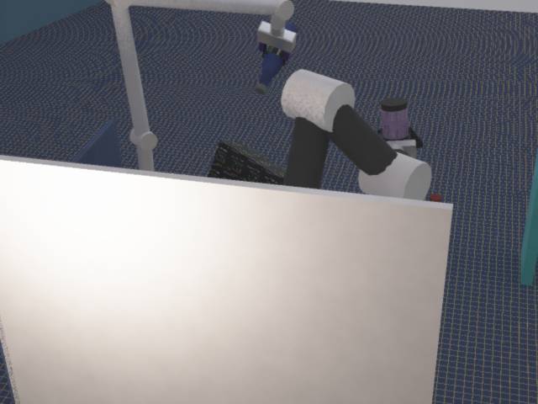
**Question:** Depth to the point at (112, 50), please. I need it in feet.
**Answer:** 19.2 feet

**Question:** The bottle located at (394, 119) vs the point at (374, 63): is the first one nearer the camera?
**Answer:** yes

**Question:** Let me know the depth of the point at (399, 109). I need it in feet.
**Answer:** 7.0 feet

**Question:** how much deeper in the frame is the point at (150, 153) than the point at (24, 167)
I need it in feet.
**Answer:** 2.2 feet

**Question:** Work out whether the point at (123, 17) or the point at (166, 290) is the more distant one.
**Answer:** the point at (123, 17)

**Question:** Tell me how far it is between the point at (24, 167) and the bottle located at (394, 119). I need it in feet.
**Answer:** 3.0 feet

